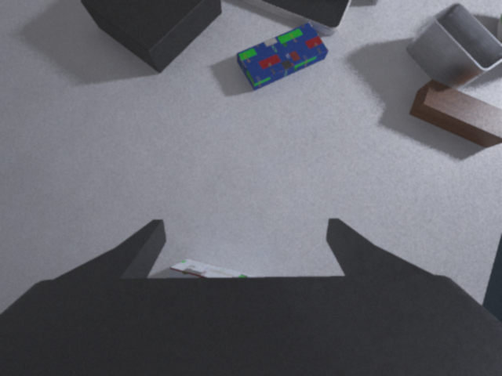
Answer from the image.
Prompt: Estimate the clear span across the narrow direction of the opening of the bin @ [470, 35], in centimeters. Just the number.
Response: 3

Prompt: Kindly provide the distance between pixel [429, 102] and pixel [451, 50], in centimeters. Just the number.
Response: 5

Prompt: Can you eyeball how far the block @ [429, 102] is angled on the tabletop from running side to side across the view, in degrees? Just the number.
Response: 26

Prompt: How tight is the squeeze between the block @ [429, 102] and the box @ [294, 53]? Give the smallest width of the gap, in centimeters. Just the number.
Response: 10

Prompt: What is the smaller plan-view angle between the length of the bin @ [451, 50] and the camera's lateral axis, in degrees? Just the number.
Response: 56

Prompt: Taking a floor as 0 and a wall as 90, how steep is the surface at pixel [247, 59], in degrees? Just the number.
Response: 1

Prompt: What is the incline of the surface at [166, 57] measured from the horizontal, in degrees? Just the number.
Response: 90

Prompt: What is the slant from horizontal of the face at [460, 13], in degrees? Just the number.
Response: 90

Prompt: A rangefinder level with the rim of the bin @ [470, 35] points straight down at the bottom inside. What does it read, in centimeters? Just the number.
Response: 3

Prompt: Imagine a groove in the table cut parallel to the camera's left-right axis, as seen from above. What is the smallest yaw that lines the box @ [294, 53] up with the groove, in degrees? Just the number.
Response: 28

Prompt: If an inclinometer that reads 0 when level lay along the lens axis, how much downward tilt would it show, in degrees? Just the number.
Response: 78

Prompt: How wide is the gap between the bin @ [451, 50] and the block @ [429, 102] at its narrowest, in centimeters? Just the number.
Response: 1

